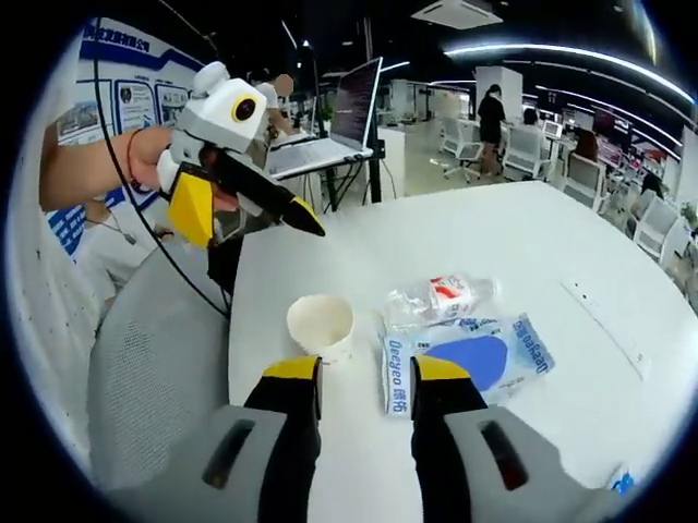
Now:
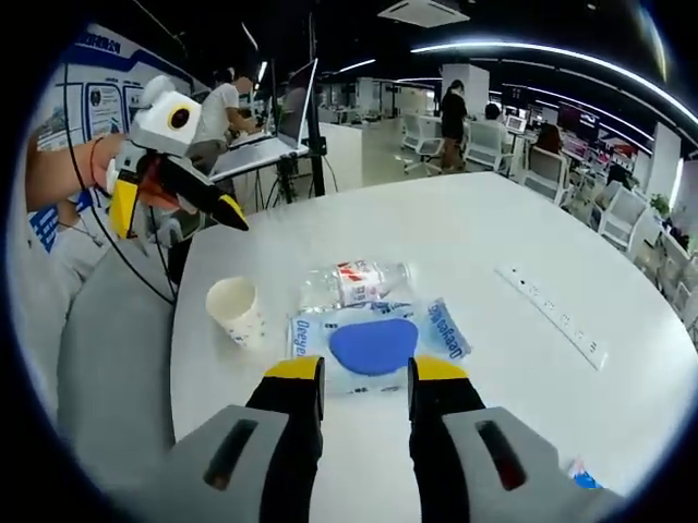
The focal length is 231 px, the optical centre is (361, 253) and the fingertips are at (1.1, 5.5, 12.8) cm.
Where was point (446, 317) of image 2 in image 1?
[531, 333]
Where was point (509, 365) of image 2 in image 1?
[580, 377]
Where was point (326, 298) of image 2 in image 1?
[418, 315]
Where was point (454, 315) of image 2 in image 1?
[537, 331]
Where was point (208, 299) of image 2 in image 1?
[290, 317]
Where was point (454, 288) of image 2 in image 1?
[532, 303]
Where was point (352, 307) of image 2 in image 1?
[443, 325]
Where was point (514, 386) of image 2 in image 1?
[582, 395]
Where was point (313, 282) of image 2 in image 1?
[403, 299]
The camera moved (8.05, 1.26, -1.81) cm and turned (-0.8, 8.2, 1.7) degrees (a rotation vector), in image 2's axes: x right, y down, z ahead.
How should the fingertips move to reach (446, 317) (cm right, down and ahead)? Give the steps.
Same point in image 1: (531, 333)
Lens distortion: too large to triangulate
Depth by eye ≈ 27.4 cm
Right of the camera ≈ 10.9 cm
Down from the camera ≈ 8.2 cm
From the fingertips = (right, down, depth) − fingertips = (10.9, 8.2, 27.4) − (1.1, 5.5, 12.8) = (9.8, 2.7, 14.6) cm
Would the fingertips close on that exact spot? no
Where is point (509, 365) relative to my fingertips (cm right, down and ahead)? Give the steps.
Same point in image 1: (580, 377)
Lens distortion: too large to triangulate
Depth by eye ≈ 23.0 cm
Right of the camera ≈ 19.5 cm
Down from the camera ≈ 14.8 cm
From the fingertips = (right, down, depth) − fingertips = (19.5, 14.8, 23.0) − (1.1, 5.5, 12.8) = (18.4, 9.3, 10.2) cm
Would the fingertips close on that exact spot? no
